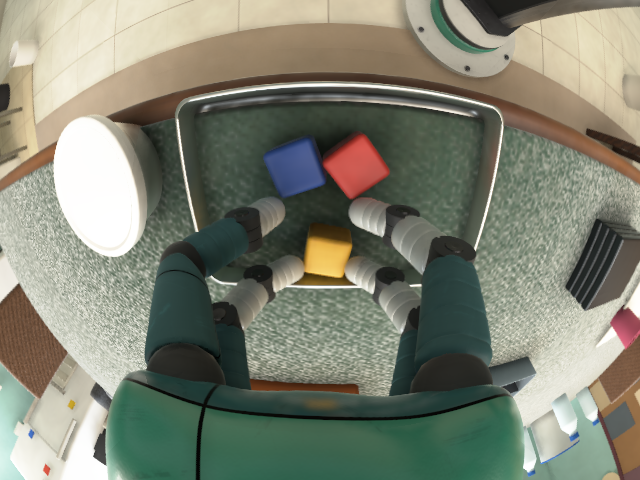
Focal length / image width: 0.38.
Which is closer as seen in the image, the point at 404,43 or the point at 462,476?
the point at 462,476

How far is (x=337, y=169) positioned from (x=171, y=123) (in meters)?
0.107

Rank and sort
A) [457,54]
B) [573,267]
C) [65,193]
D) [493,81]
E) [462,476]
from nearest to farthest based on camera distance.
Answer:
[462,476] < [65,193] < [573,267] < [457,54] < [493,81]

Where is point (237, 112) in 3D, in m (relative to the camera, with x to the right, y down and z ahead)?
(-0.046, -0.071, 0.118)

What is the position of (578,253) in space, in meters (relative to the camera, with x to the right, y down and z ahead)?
(0.275, 0.014, 0.155)

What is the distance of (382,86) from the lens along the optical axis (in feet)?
0.313

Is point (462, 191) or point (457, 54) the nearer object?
point (462, 191)

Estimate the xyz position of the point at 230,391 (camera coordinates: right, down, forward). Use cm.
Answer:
(-1.6, 2.7, 3.6)

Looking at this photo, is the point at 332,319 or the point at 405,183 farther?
the point at 332,319

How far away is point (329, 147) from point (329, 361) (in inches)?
7.90

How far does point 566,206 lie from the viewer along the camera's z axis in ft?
0.435

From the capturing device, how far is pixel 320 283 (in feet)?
0.510

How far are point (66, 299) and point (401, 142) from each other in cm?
47.3

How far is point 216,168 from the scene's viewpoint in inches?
5.29

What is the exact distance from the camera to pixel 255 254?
0.164 m

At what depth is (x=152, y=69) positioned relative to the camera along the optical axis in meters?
0.650

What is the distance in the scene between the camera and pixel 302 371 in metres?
0.240

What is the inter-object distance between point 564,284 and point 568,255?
0.047 meters

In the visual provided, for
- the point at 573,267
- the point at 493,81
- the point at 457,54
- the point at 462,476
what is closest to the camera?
the point at 462,476

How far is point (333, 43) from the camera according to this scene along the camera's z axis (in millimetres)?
638

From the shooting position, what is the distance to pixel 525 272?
167 millimetres

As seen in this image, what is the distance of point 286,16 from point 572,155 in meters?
0.913

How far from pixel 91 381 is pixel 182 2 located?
2655 mm
